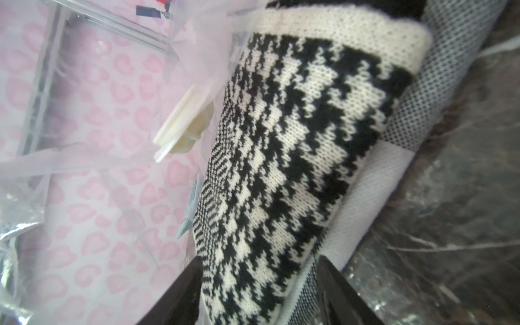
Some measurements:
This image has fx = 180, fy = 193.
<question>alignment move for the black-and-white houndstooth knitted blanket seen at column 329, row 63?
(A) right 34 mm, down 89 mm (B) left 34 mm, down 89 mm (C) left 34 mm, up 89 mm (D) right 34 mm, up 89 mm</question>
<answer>D</answer>
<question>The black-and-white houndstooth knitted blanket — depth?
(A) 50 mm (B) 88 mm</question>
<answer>B</answer>
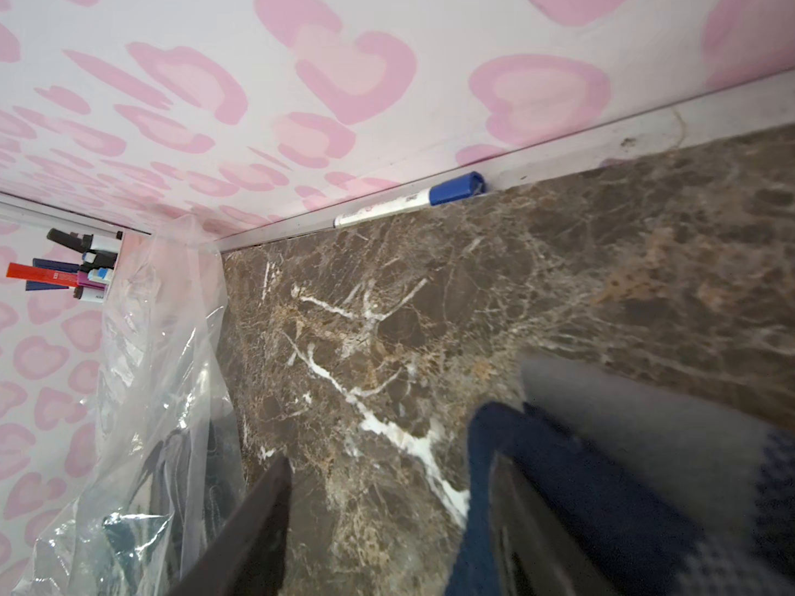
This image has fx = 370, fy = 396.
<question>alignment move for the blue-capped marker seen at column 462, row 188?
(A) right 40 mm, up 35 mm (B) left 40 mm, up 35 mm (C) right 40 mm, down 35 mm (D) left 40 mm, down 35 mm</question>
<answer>A</answer>
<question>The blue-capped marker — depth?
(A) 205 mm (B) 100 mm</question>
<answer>A</answer>
